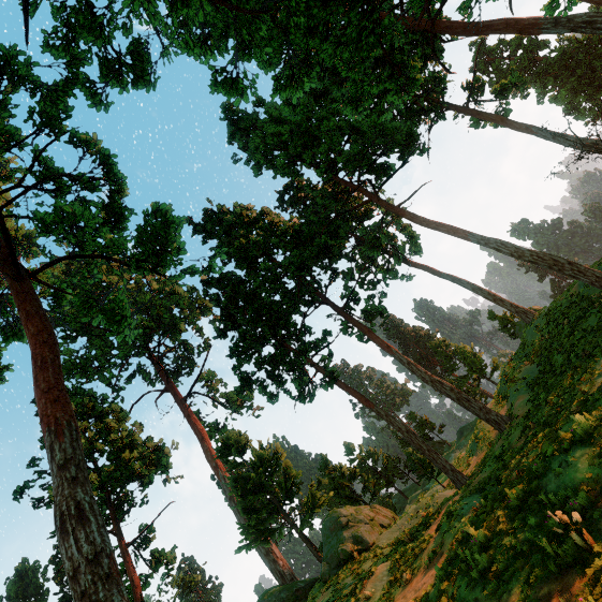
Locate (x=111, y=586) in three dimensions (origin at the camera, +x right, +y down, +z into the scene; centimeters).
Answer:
(-285, 426, 521)

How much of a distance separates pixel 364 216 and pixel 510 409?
77.7 feet

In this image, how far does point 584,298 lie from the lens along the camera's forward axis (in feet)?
70.4

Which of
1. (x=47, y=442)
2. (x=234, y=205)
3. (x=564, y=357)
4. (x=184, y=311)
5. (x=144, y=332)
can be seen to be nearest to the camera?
(x=47, y=442)

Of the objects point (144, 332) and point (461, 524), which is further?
point (144, 332)

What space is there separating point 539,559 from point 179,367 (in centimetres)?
5409

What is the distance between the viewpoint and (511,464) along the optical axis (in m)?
13.1

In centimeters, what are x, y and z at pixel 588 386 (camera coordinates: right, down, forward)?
(1126, 333, 1401)

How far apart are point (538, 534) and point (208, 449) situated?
3557 cm

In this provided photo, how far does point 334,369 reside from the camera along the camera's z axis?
70.9ft

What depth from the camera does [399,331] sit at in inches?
2663

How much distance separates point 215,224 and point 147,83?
18.4 metres

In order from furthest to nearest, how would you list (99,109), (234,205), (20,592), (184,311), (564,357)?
(20,592), (184,311), (234,205), (564,357), (99,109)

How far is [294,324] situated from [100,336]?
30630 mm

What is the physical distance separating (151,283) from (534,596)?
159 ft

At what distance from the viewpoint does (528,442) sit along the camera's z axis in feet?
47.5

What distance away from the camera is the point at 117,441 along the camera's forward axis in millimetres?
28360

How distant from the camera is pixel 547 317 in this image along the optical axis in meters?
24.5

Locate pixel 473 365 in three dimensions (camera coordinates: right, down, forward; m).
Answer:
(21.43, 7.91, 43.88)

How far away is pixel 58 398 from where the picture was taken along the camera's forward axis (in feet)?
23.7

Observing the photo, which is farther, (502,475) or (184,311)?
(184,311)

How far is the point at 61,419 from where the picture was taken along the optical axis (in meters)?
6.89

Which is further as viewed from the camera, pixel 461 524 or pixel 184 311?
pixel 184 311
